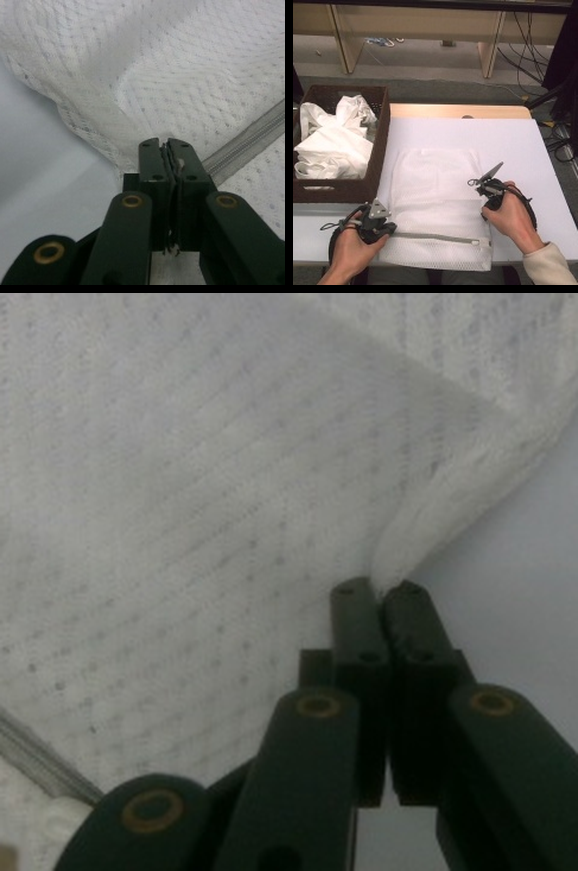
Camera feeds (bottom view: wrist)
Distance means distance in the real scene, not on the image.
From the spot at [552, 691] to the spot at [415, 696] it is 7.5 cm.
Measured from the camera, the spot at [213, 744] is 13.3 cm away.
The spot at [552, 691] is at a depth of 12.8 cm.
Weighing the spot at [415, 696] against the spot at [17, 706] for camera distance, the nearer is the spot at [415, 696].
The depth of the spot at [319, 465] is 12.1 cm.
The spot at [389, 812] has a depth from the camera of 13.3 cm.
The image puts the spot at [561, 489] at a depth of 12.3 cm.
